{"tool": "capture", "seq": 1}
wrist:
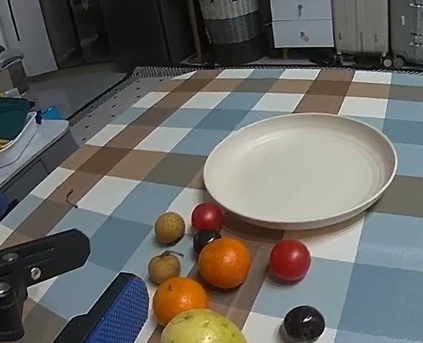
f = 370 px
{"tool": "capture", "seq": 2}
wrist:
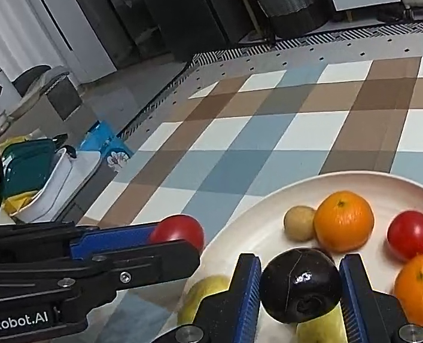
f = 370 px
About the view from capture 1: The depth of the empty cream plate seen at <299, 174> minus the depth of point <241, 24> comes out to -210.0 centimeters.
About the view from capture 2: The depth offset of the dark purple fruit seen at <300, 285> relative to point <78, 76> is -410.2 centimeters.
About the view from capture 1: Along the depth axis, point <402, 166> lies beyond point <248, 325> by 12.0 centimeters.
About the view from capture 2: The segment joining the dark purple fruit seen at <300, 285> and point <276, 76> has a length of 50.7 centimeters.
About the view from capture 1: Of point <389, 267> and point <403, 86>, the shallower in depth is point <389, 267>.
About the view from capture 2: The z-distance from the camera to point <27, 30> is 371.6 centimeters.
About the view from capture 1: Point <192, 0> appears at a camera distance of 284.5 centimeters.
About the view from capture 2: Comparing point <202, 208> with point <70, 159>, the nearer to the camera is point <202, 208>.
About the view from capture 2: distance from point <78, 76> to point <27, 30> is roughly 89.8 centimeters
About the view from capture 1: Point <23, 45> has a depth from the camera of 384.7 centimeters.
